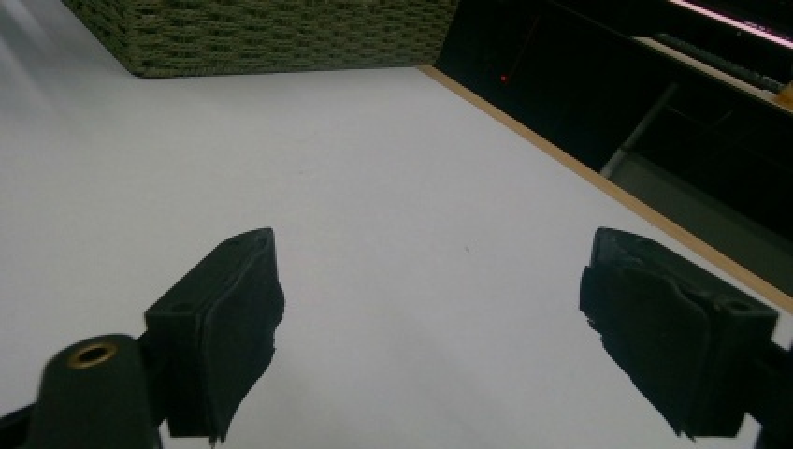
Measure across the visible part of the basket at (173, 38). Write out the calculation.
Physical size ~ 37.6 cm
Edges: (98, 38), (444, 38)
Size in pixels = 444 - 98 = 346 px
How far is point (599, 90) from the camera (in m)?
1.58
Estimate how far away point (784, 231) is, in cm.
134.2
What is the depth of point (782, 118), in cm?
85.6
